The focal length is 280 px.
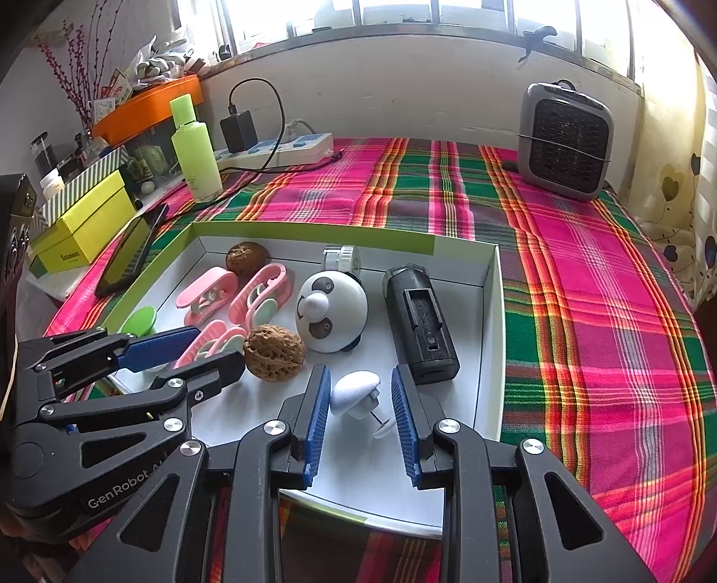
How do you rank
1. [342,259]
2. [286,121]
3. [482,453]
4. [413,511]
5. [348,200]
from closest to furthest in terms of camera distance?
[482,453]
[413,511]
[342,259]
[348,200]
[286,121]

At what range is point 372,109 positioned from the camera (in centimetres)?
45.5

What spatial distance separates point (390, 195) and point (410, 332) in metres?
0.180

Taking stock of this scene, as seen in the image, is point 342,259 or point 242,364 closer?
point 242,364

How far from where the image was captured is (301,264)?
0.201m

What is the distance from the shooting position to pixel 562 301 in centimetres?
15.4

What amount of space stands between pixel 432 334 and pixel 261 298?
0.325ft

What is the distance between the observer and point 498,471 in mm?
61

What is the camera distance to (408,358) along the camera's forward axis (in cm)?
12.4

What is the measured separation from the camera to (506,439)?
0.105m

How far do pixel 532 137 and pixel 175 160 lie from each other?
0.638m

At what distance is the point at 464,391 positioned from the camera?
126 mm

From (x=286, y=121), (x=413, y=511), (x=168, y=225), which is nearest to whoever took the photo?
(x=413, y=511)

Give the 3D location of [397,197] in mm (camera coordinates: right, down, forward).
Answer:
(38, -91, 261)

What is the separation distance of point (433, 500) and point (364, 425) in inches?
1.91

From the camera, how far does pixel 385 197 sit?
0.266 metres

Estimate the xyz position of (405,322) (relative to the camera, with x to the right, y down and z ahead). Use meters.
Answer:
(0.022, 0.015, 0.133)

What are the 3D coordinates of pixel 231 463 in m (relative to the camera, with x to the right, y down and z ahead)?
(-0.036, 0.048, 0.062)

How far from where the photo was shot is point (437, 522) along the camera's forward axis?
0.084m

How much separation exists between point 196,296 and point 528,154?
1.143 ft

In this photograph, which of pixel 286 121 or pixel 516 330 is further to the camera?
pixel 286 121

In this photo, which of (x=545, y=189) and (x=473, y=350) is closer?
(x=473, y=350)

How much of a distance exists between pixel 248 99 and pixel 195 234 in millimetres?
458
